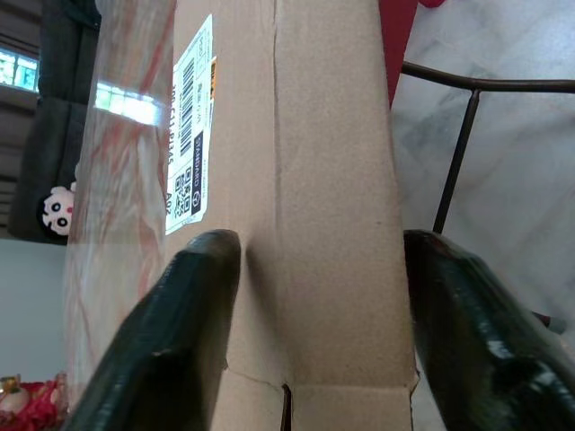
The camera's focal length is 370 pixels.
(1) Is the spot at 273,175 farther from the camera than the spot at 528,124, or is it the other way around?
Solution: spot at 528,124
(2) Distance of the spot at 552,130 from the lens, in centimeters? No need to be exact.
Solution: 70
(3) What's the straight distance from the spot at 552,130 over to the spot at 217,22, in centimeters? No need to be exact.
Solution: 76
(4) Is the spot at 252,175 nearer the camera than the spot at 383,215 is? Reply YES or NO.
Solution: NO
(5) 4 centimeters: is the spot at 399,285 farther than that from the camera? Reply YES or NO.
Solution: YES
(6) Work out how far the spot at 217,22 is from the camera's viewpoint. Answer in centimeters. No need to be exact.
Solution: 15
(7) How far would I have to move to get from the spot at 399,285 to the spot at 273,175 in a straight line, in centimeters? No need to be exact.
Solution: 4
